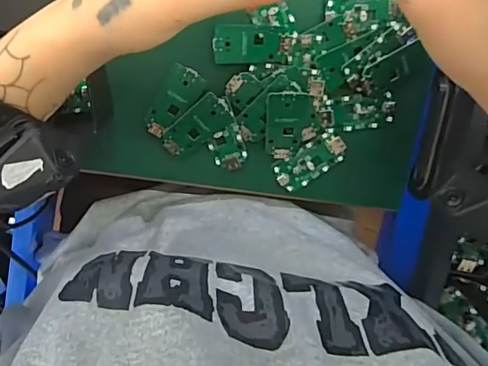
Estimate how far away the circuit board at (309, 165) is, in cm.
42.9
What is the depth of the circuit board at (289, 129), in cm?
41.1
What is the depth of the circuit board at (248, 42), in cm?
40.1
